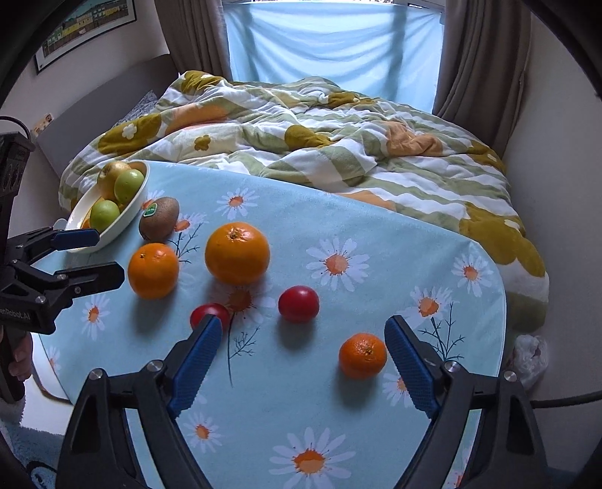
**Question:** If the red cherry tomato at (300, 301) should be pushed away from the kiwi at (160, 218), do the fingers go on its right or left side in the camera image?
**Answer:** left

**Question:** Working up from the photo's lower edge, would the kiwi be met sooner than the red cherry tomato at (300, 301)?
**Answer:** no

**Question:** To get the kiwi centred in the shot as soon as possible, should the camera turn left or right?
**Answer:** left

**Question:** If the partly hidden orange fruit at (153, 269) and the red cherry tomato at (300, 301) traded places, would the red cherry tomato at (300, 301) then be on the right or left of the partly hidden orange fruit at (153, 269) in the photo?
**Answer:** left

